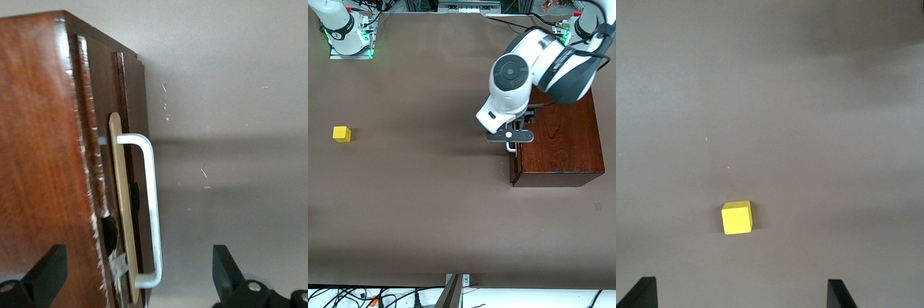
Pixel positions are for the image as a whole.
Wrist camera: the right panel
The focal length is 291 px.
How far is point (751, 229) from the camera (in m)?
0.547
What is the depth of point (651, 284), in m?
0.147
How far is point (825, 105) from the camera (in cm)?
53.6
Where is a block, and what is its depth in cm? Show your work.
Pixel: (737, 217)
Edge pixels: (721, 219), (751, 216)
Span in the image = √((751 − 721)² + (219 − 216)²) = 30 px
Actual span ≈ 5.6 cm
Distance = focal length × actual span ÷ span in the image = 291 × 5.6 ÷ 30 = 54.3 cm
